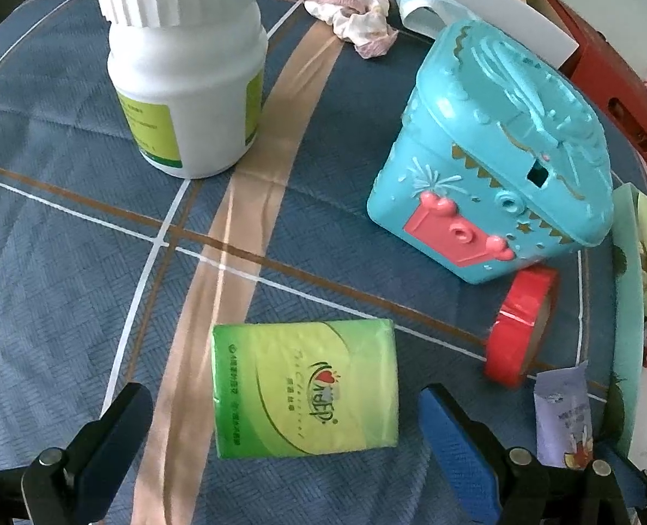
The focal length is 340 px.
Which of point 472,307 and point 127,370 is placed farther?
point 472,307

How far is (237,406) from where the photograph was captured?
0.096 m

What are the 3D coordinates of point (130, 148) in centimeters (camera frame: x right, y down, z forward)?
(-9.1, -5.8, 13.6)

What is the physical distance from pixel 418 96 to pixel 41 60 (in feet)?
0.787

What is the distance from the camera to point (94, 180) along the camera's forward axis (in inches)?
5.01

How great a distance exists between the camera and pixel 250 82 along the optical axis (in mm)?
102

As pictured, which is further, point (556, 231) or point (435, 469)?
point (435, 469)

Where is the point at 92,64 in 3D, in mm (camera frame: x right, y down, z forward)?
(-135, -128, 143)

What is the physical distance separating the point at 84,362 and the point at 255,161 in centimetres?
11.5

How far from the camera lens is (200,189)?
0.451 ft

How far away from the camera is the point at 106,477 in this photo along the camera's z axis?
0.060 meters

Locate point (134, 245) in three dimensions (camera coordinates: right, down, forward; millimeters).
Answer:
(-78, -9, 123)

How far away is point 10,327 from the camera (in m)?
0.098

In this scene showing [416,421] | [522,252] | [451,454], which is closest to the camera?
[451,454]

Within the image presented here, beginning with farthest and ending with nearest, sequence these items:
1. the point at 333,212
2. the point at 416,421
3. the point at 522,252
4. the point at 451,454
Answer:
the point at 333,212 > the point at 416,421 > the point at 522,252 > the point at 451,454

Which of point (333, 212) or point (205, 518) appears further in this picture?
point (333, 212)

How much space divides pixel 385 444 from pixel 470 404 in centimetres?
5.6

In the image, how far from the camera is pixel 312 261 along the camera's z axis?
13.8 cm

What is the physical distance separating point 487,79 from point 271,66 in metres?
0.129

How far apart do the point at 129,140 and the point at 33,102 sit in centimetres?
8.9

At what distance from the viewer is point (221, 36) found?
77mm

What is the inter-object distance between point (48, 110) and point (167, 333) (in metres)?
0.155

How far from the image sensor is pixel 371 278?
0.141 m
